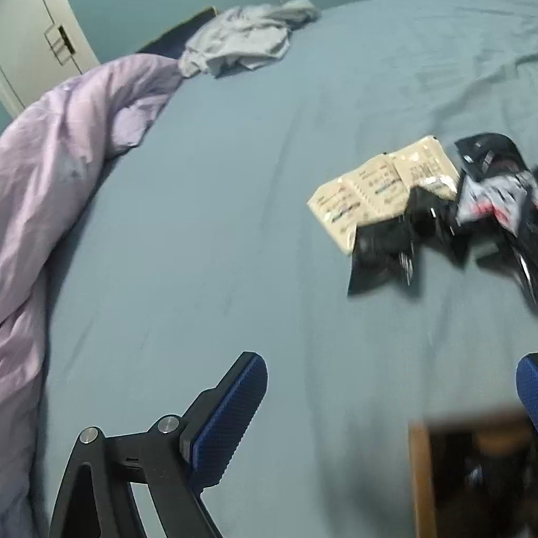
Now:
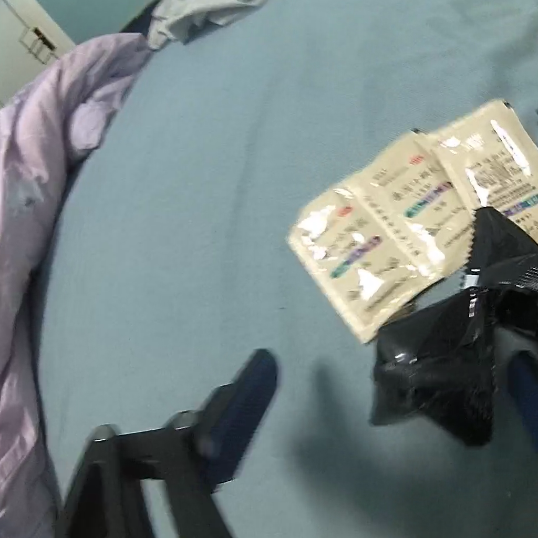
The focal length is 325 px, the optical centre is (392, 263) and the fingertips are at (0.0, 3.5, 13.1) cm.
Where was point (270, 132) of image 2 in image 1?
[295, 148]
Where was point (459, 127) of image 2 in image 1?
[407, 150]
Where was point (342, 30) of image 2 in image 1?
[343, 87]
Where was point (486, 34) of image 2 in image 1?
[435, 97]
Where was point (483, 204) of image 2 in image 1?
[414, 185]
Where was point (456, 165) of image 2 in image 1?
[404, 169]
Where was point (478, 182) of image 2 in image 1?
[414, 176]
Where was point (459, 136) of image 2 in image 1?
[406, 154]
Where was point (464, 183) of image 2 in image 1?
[407, 177]
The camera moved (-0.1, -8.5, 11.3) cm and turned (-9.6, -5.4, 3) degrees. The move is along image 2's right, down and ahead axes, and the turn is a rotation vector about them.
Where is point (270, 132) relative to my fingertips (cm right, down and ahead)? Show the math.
Match in image 1: (295, 148)
Lens distortion: large, but it mostly cancels out here
Without the rotation = (295, 148) rotated by (9.6, 5.4, -3) degrees = (314, 91)
Shift in x = 314 - 270 = 44 px
Pixels from centre = 314 - 392 = -78 px
Depth = (focal length · move right - pixels from centre · move ahead) / shift = (325 · (-0.1) - (-78) · 11.3) / 44 = (-32.5 - (-881.4)) / 44 = 848.9 / 44 = 19.3 cm
Right of the camera ≈ -8.2 cm
Down from the camera ≈ -8.8 cm
Offset = (right, down, depth) - fingertips = (-8.2, -8.8, 19.3) - (0.0, 3.5, 13.1) = (-8.2, -12.3, 6.2) cm
Between the fingers? no
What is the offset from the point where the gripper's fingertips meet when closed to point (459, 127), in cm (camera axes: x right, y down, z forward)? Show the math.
Match in image 1: (407, 150)
Lens distortion: large, but it mostly cancels out here
Without the rotation = (407, 150) rotated by (9.6, 5.4, -3) degrees = (432, 82)
Shift in y = 82 - 127 = -45 px
Pixels from centre = 82 - 263 = -181 px
Depth = (focal length · move down - pixels from centre · move ahead) / shift = (325 · (-8.5) - (-181) · 11.3) / (-45) = (-2762.5 - (-2045.3)) / (-45) = -717.2 / (-45) = 15.9 cm
Right of the camera ≈ 3.5 cm
Down from the camera ≈ -7.2 cm
Offset = (right, down, depth) - fingertips = (3.5, -7.2, 15.9) - (0.0, 3.5, 13.1) = (3.5, -10.7, 2.8) cm
Between the fingers? no
